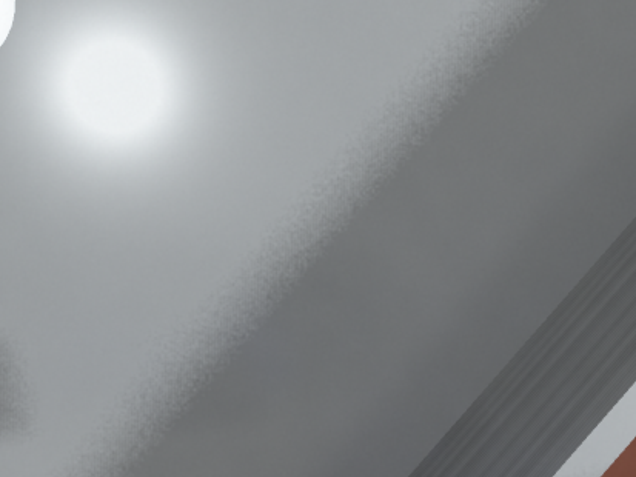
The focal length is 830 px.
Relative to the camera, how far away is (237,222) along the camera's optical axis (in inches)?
5.07

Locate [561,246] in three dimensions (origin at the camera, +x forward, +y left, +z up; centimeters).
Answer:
(14.0, -4.1, -0.1)

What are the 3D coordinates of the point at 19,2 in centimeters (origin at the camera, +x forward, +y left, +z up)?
(11.8, 4.2, 3.4)

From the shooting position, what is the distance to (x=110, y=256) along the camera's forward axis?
126 mm

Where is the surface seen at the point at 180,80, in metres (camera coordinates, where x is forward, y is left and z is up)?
(0.124, 0.020, 0.024)

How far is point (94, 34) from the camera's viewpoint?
0.12 metres

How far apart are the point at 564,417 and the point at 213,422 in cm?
5.5

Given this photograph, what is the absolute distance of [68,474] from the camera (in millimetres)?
131

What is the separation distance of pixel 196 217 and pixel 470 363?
5.3 cm

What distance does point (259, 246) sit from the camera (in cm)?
13.0

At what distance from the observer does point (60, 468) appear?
130mm

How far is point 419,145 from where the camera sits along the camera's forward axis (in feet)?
0.43

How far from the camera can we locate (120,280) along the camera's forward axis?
5.00 inches

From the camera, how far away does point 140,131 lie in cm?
12.4
